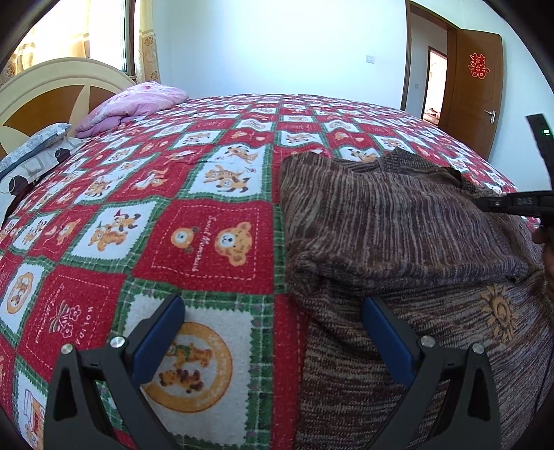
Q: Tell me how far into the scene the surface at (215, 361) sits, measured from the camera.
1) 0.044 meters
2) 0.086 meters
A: 2
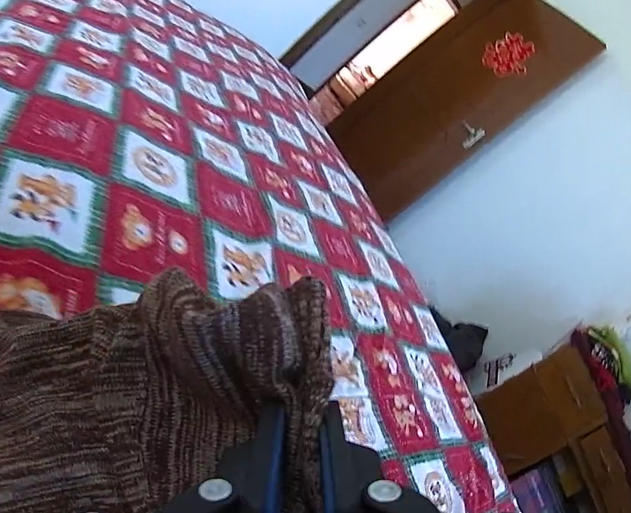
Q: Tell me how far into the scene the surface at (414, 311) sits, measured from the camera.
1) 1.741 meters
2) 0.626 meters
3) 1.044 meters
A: 2
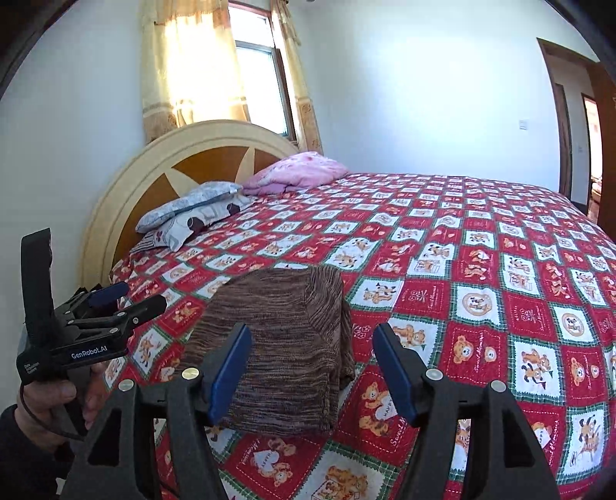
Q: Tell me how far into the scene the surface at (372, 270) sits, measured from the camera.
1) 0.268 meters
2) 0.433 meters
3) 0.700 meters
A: 2
